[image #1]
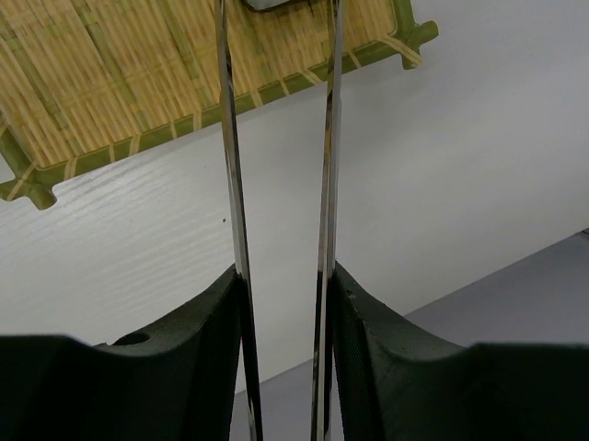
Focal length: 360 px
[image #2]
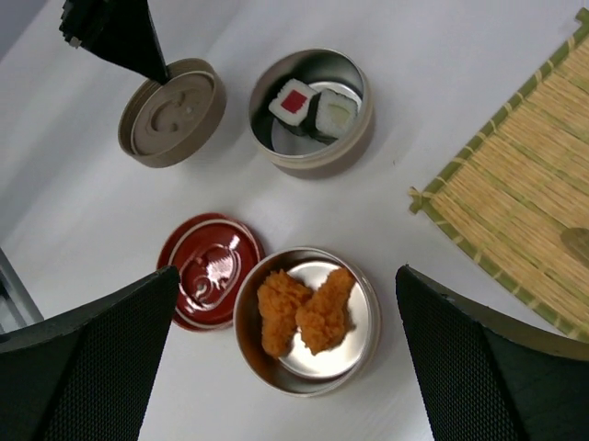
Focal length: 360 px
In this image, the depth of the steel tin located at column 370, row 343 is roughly 25.6cm.
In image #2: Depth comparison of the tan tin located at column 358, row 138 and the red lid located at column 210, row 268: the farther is the red lid.
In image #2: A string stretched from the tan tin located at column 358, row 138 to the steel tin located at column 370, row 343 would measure 16.6cm.
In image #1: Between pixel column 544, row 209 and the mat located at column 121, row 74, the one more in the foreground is the mat located at column 121, row 74.
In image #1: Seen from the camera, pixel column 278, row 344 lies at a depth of 28.6cm.
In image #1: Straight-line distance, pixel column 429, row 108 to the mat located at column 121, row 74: 17.5cm.
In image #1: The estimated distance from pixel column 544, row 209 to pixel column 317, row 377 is 23.0cm.
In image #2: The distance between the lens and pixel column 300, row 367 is 30.5cm.
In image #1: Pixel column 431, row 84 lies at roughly 21.6cm from the camera.
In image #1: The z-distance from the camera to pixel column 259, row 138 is 20.9cm.
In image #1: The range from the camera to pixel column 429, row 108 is 22.3cm.
